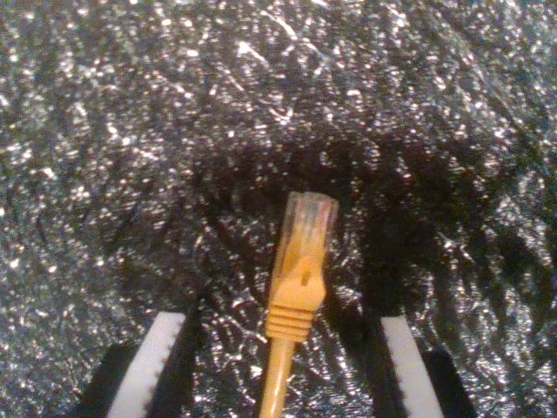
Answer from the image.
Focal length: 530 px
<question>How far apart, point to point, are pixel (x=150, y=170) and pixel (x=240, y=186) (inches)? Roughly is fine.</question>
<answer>Just about 1 inch.</answer>
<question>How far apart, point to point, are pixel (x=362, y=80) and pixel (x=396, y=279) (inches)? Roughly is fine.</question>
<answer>Just about 2 inches.</answer>
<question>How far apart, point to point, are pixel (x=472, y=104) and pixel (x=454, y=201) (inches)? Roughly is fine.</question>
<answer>Just about 1 inch.</answer>
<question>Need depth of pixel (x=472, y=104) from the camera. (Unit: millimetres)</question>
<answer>Pixel (x=472, y=104) sits about 130 millimetres away.</answer>
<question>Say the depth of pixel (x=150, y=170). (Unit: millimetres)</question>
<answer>Pixel (x=150, y=170) sits about 134 millimetres away.</answer>
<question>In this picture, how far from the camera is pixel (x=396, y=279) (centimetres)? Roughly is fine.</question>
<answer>Its depth is about 14 centimetres.</answer>
